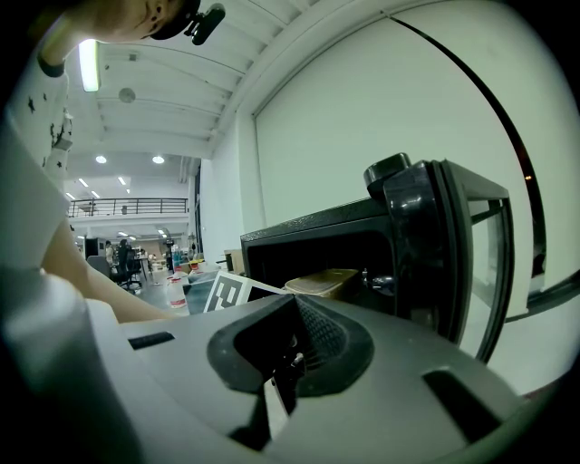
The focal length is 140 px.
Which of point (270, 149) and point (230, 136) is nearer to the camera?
point (270, 149)

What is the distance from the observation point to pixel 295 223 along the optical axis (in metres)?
0.201

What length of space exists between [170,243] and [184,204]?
3908 millimetres

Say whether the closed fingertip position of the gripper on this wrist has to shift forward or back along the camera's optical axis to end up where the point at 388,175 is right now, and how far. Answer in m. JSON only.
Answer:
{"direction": "back", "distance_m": 0.029}

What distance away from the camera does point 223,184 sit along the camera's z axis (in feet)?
5.103

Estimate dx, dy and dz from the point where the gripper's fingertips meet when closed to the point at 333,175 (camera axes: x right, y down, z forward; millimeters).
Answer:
(251, -365, 642)

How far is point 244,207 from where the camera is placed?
1.188 metres

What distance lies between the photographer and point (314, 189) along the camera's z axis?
2.809ft

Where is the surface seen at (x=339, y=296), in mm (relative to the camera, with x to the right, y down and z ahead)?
(90, 129, 237)

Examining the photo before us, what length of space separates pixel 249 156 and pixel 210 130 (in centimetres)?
130.0

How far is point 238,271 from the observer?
3.929ft

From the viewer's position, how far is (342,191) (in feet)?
2.366

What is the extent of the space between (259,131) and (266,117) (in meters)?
0.179

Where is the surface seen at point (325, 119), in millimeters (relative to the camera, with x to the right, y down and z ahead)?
(221, -716, 740)

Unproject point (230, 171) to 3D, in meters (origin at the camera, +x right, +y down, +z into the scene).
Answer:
(-0.675, -0.629, 1.370)

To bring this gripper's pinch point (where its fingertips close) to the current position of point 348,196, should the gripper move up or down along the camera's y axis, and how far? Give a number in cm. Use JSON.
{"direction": "up", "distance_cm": 22.9}

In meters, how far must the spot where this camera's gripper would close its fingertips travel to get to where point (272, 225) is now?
1.122

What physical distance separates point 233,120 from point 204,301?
6.561 ft

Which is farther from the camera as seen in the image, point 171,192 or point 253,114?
point 171,192

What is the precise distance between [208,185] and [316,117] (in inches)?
85.18

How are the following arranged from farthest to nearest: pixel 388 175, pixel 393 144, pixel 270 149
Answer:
pixel 270 149 > pixel 393 144 > pixel 388 175

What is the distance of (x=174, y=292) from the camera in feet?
4.388

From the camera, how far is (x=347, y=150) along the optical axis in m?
0.669

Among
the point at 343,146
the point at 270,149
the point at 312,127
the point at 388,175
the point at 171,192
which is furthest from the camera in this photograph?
the point at 171,192

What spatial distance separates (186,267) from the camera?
2.384 m

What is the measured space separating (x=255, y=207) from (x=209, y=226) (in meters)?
1.419

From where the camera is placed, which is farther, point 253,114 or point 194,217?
point 194,217
